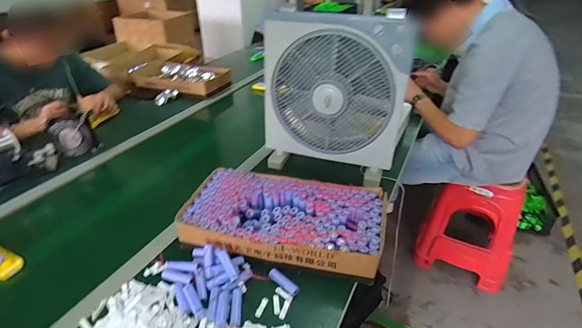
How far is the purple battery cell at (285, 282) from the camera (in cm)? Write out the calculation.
Opposite edges: (269, 270), (297, 293)
Actual size: about 7.0 cm
Size in pixels = sqrt((297 - 269)^2 + (293 - 270)^2) = 36 px
Focal length: about 330 px
Distance from the camera = focal length * actual size / size in pixels = 330 * 7.0 / 36 = 64.2 cm
